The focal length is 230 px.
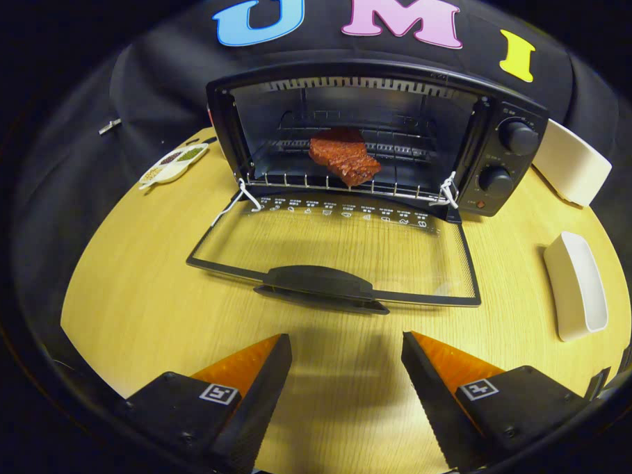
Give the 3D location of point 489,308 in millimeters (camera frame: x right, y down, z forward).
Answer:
(162, 77, 159)

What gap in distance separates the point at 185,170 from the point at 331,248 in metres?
0.375

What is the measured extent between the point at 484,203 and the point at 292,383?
0.284m

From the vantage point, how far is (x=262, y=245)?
0.798ft

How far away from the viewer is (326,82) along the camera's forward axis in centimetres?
15.4

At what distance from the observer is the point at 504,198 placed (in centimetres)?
18.7

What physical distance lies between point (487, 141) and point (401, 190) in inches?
4.47

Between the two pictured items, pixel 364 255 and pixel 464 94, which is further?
pixel 364 255

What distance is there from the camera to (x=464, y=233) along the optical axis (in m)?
0.221

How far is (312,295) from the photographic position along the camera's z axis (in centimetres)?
19.0

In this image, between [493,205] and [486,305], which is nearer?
[486,305]

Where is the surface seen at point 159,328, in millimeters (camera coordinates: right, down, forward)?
(-171, 106, 180)

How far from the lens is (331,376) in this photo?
0.469ft

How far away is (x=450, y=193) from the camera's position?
20.9cm

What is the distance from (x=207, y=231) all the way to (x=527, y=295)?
384mm

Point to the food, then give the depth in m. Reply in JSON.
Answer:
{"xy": [345, 157], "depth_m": 0.206}

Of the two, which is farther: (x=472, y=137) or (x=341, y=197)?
(x=341, y=197)

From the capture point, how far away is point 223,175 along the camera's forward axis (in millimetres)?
366

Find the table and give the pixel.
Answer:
(121, 301)
